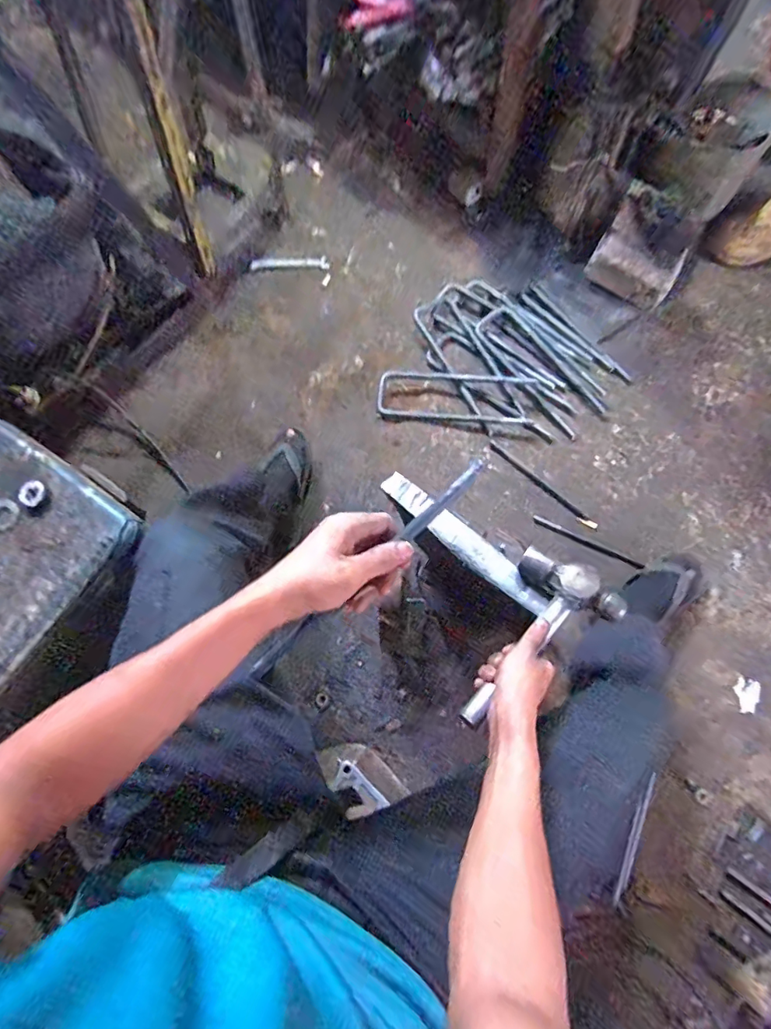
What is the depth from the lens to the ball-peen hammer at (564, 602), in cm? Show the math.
Opposite edges: (459, 717), (619, 595)
Physical size across the view ≈ 24.6 cm
Size in pixels = √((619 - 459)² + (717 - 595)²) = 201 px
Focal length ≈ 490 px
Distance = focal length · physical size / size in pixels = 490 · 24.6 / 201 = 60.0 cm
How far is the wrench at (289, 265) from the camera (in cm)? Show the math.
Opposite edges: (249, 265), (330, 263)
Physical size across the view ≈ 21.1 cm
Size in pixels = √((330 - 249)² + (265 - 263)²) = 81 px
Distance = focal length · physical size / size in pixels = 490 · 21.1 / 81 = 127.6 cm
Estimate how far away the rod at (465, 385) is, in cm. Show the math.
Opposite edges: (378, 383), (530, 388)
Physical size across the view ≈ 35.5 cm
Size in pixels = √((530 - 378)² + (388 - 383)²) = 152 px
Distance = focal length · physical size / size in pixels = 490 · 35.5 / 152 = 114.4 cm
